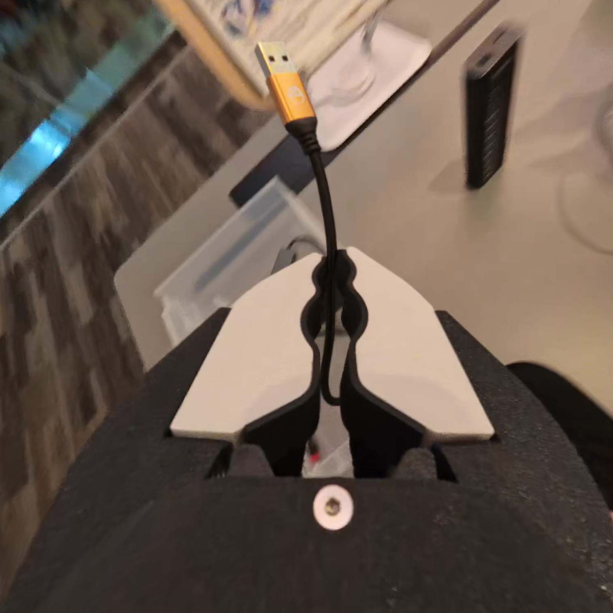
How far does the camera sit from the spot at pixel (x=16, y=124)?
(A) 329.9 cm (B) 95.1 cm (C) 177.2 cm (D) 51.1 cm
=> (A) 329.9 cm
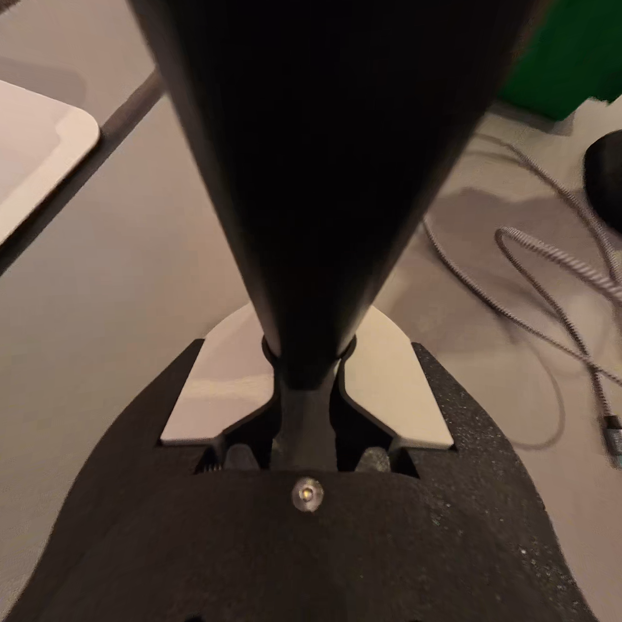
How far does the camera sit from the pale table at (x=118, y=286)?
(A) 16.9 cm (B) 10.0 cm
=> (A) 16.9 cm
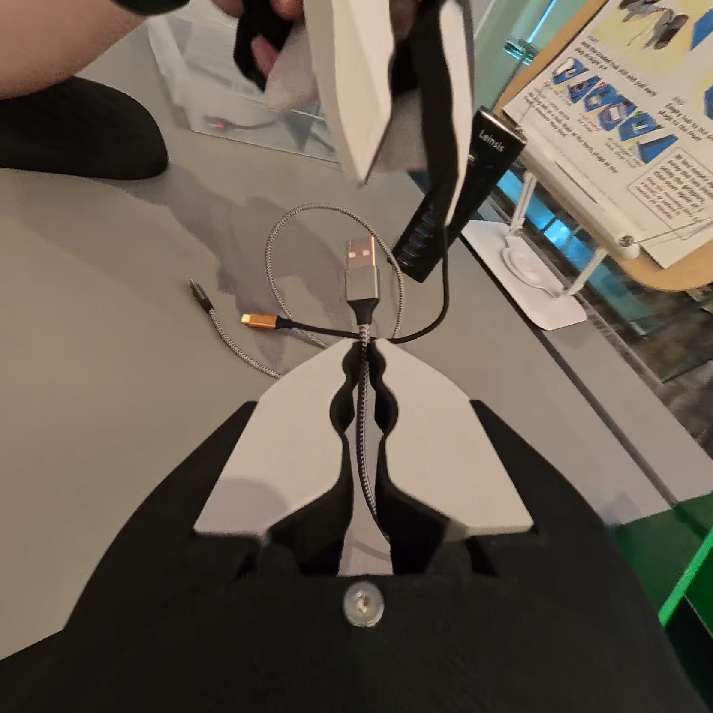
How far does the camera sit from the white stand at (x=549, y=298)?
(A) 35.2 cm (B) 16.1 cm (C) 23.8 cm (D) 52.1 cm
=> (D) 52.1 cm
